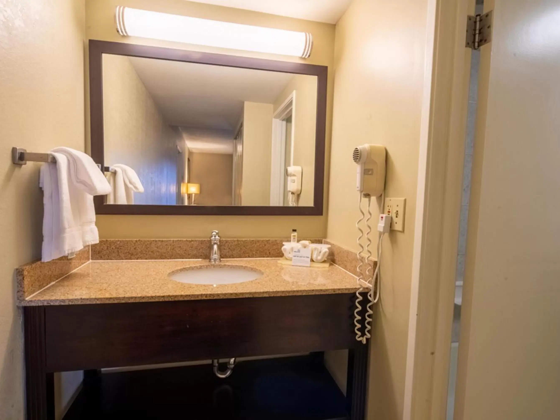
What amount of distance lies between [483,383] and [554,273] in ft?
1.42

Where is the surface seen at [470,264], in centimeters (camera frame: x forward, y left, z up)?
(87, -58, -16)

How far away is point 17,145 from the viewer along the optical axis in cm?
84

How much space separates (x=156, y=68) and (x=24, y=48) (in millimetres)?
603

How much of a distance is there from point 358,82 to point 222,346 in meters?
1.25

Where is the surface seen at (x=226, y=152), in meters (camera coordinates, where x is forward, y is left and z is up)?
(1.49, 0.29, 0.30)

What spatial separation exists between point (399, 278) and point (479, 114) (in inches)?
22.0

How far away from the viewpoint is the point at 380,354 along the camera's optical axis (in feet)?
3.59

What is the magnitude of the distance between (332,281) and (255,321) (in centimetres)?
36

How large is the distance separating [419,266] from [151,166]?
1277 mm

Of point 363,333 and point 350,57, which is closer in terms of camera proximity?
point 363,333

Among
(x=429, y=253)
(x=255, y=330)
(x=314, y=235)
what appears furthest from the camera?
(x=314, y=235)

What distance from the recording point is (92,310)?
0.92 m

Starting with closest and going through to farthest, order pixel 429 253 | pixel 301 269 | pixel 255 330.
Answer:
pixel 429 253 → pixel 255 330 → pixel 301 269

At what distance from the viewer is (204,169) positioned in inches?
58.0

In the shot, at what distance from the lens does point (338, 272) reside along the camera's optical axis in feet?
4.30

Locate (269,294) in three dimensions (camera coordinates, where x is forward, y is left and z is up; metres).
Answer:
(1.04, 0.04, -0.31)

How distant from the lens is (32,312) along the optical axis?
0.88m

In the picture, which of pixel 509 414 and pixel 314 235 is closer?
pixel 509 414

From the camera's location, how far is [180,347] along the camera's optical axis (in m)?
0.98

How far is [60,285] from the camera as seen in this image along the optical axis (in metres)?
1.00

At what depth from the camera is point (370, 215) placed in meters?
1.16

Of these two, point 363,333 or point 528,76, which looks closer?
point 528,76
